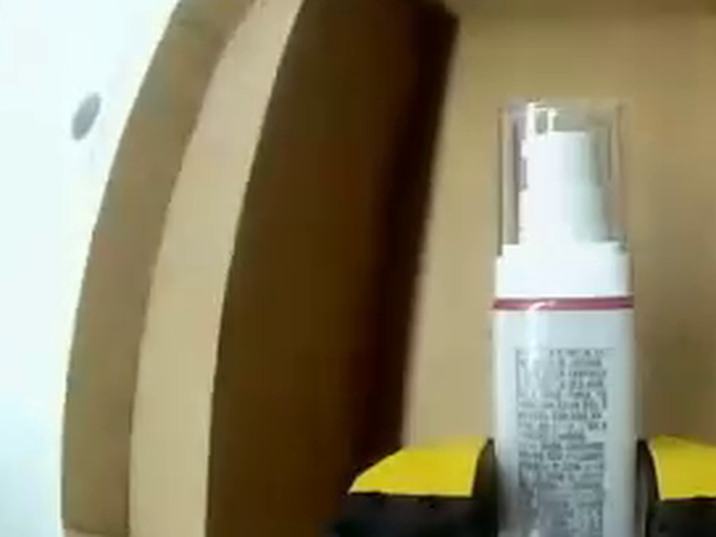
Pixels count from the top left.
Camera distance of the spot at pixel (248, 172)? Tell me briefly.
The spot at pixel (248, 172) appears at a camera distance of 17.0 cm.

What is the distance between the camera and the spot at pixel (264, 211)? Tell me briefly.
Relative to the camera, the spot at pixel (264, 211) sits at a depth of 17.5 cm.

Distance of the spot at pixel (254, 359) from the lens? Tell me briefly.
The distance from the camera to the spot at pixel (254, 359) is 17.3 cm.

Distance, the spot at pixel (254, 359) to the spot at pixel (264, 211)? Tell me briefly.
The spot at pixel (254, 359) and the spot at pixel (264, 211) are 4.5 cm apart.

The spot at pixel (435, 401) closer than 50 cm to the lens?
Yep.

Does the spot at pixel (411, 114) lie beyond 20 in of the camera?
Nope.

